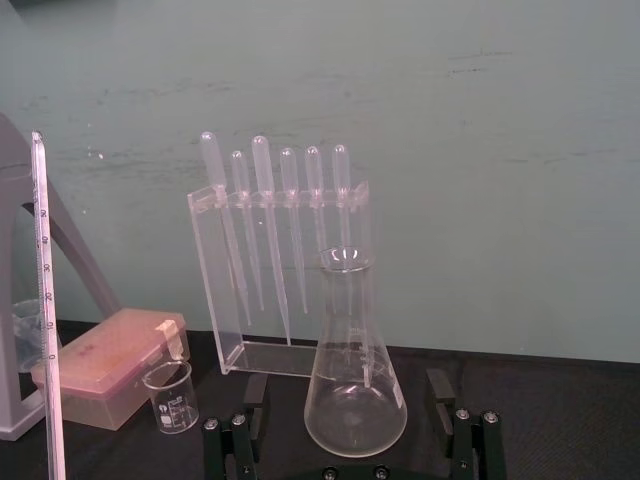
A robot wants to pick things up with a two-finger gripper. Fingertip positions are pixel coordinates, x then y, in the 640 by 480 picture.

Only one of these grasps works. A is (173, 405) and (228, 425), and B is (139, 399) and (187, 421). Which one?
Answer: B

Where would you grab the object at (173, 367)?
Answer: [[139, 414], [208, 387]]

